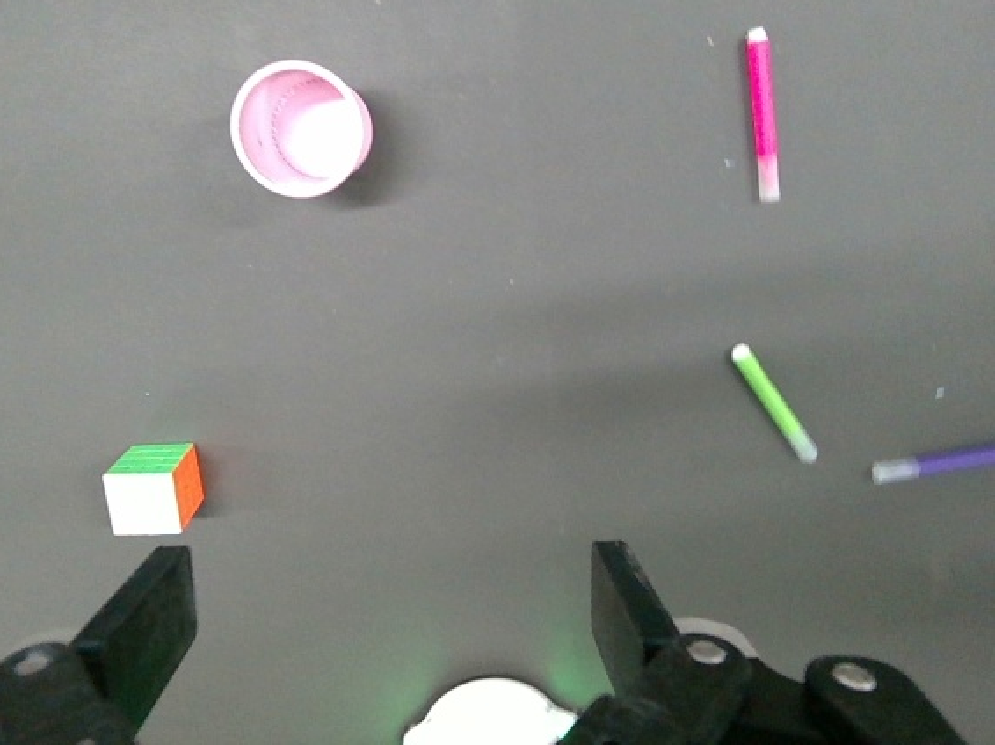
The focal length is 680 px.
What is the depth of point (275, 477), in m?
0.643
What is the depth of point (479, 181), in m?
0.564
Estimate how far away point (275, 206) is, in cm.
57.2
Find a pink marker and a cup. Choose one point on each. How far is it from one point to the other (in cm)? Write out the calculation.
Pink marker: at (758, 50), depth ≈ 52.5 cm
Cup: at (301, 130), depth ≈ 54.8 cm
Gap in the image plane ≈ 36.3 cm
Depth gap = 54.8 - 52.5 = 2.3 cm
Straight-line distance = sqrt(gap in the image plane^2 + depth gap^2) = sqrt(36.3^2 + 2.3^2) = 36.4 cm
